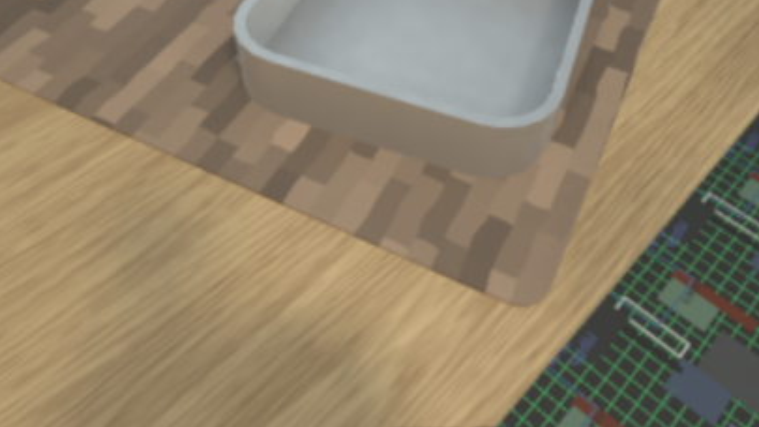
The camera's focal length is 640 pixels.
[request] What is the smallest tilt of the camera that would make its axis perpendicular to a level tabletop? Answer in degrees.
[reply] 35 degrees
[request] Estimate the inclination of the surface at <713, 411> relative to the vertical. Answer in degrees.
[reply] 90 degrees
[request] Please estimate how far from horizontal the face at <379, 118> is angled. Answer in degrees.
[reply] 90 degrees
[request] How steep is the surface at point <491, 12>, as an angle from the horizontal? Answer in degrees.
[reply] 0 degrees
